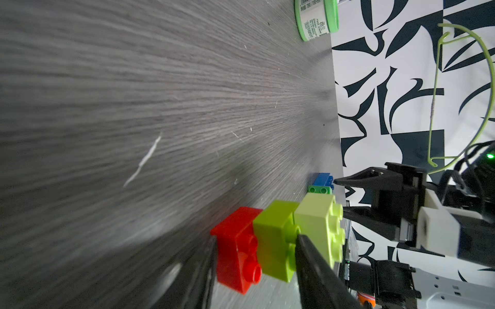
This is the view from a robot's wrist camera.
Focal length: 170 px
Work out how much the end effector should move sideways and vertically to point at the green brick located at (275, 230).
right by 0.5 in, up by 0.6 in
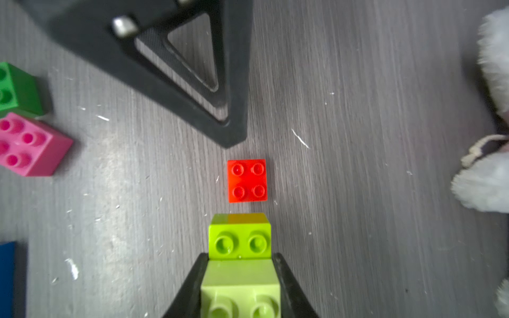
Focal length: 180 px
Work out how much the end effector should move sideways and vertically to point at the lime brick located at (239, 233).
left by 0.2 in, up by 0.7 in
